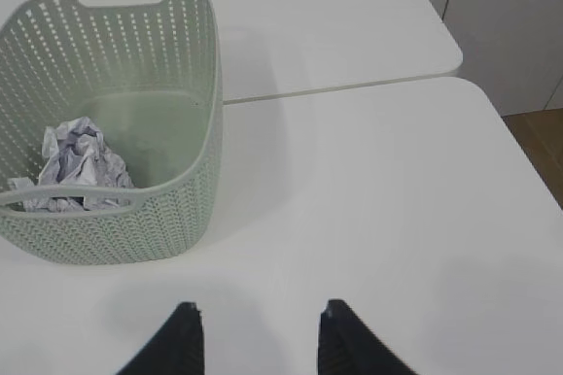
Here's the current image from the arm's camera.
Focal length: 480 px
<question>Left or right: which way must the jaws travel to line up with the basket at (x=96, y=233)?</question>
<answer>The answer is left.</answer>
<question>Left or right: which way must the jaws travel to line up with the crumpled waste paper at (x=76, y=161)?</question>
<answer>The answer is left.</answer>
<question>distance from camera to the basket at (x=96, y=233)? Measure in cm.</question>
<answer>27.4 cm, roughly.</answer>
